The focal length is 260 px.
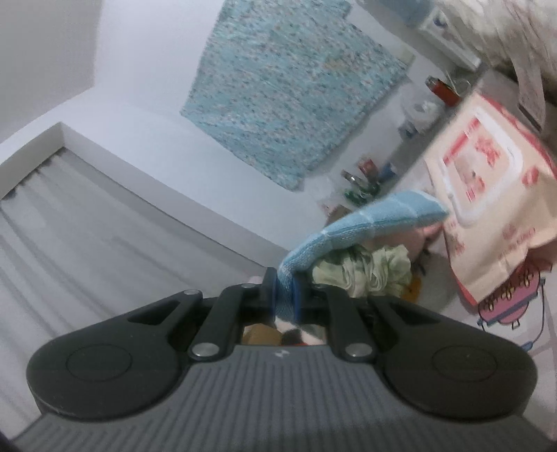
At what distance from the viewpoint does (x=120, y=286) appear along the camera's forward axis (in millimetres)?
1520

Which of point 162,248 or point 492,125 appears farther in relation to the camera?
point 162,248

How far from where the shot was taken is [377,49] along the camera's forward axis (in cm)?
121.4

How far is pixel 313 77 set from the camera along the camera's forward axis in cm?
142.3

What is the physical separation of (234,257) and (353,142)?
1.207 m

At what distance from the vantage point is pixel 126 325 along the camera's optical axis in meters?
0.061

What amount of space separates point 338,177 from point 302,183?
27.5 cm

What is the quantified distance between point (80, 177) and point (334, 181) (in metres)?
2.330

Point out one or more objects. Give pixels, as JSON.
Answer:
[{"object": "green patterned cloth", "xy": [369, 269]}, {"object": "light blue cloth", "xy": [352, 226]}]

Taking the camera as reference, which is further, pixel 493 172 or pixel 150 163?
pixel 150 163

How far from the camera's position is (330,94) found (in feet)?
4.782

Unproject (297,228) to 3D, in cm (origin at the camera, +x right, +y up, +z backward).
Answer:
(9.3, -6.2, -186.3)

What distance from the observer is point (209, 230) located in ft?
6.080

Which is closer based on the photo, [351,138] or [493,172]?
[493,172]

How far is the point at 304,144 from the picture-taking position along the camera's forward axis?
5.579ft

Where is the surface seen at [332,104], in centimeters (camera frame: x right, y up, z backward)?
(30.3, 73.8, -149.6)

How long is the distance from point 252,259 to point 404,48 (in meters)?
1.801

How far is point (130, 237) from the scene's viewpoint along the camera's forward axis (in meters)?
1.750
